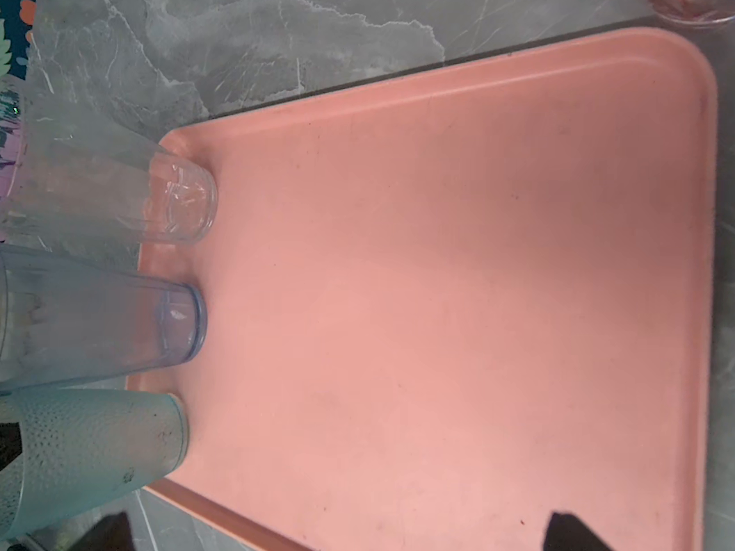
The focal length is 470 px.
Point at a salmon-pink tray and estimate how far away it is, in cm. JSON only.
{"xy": [450, 266], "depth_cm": 24.9}
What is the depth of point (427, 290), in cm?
25.5
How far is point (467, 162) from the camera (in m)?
0.249
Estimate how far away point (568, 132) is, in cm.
22.2
